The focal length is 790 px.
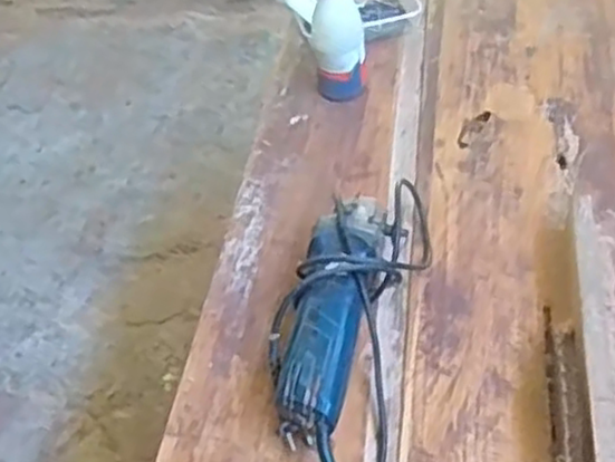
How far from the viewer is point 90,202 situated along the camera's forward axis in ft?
6.473

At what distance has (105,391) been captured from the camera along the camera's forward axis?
1611mm

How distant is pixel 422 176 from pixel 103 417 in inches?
38.15

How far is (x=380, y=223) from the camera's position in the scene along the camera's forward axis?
0.810 metres

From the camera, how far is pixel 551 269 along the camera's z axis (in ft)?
2.675

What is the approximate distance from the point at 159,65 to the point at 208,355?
1.618 meters

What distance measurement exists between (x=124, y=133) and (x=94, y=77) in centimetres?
26.4

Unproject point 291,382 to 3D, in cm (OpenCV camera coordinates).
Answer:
(-1.3, 13.0, 68.6)

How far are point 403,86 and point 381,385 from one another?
0.437m

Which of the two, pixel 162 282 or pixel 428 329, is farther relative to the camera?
pixel 162 282

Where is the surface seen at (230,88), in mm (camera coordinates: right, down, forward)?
(-212, -394, 2186)

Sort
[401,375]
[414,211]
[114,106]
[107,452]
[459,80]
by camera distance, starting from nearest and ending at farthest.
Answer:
[401,375] → [414,211] → [459,80] → [107,452] → [114,106]

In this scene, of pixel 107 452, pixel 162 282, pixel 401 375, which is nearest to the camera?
pixel 401 375

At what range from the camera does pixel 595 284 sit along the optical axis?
720 mm

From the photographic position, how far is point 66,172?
205.5cm

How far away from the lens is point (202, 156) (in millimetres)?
2060

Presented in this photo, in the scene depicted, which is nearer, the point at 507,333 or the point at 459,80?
the point at 507,333

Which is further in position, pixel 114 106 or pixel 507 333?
pixel 114 106

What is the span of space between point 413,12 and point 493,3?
12.3cm

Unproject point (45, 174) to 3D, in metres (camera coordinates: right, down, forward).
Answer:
(-0.672, -0.145, 2.059)

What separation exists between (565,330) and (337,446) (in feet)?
0.814

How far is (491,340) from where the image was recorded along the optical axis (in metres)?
0.770

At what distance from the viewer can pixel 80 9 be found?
98.59 inches
